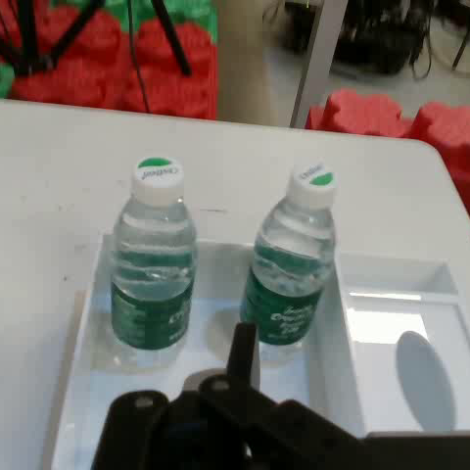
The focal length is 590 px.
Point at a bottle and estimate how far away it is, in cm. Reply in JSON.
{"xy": [155, 252], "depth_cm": 38.9}
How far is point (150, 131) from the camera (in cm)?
70.5
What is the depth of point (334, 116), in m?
0.884
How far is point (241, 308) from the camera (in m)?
0.486
